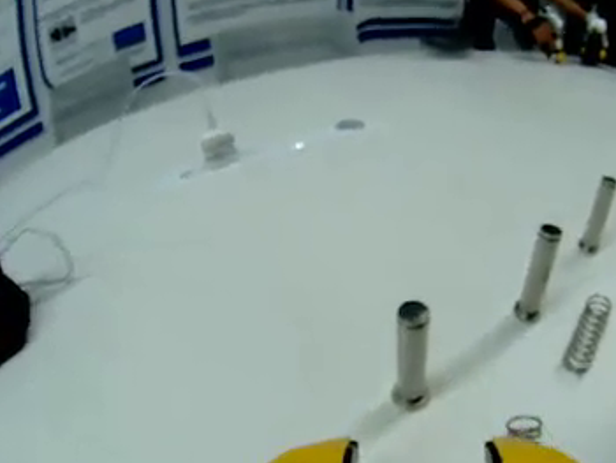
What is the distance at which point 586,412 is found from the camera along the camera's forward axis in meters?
0.12

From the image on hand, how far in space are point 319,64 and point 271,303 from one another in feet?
2.96

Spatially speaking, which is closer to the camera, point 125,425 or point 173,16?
point 125,425

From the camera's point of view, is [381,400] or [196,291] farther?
[196,291]

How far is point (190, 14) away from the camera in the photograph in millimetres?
1677

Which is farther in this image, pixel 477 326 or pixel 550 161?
pixel 550 161

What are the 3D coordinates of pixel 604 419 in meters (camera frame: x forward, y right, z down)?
(0.113, 0.129, 0.086)

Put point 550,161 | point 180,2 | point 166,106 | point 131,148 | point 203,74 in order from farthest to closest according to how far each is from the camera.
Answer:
point 203,74 → point 180,2 → point 166,106 → point 131,148 → point 550,161

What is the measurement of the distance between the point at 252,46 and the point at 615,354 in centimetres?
101.1

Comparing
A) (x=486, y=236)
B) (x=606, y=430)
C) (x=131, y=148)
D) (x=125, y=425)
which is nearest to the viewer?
(x=606, y=430)

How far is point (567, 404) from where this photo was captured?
0.415ft

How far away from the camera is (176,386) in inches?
7.08

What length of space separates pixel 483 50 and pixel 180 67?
1.49 m

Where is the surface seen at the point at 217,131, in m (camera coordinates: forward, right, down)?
(0.390, -0.102, -0.108)

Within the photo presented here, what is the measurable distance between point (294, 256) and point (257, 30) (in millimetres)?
863

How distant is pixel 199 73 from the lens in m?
1.87

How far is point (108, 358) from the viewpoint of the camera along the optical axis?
204 mm

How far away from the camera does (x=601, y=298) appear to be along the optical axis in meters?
0.16

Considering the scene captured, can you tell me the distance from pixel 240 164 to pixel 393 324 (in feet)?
0.91

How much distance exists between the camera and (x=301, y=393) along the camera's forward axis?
0.544 ft

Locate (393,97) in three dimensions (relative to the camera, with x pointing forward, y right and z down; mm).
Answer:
(572, 128, -220)

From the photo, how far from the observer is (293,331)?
199 mm

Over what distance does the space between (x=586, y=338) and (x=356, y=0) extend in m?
2.32
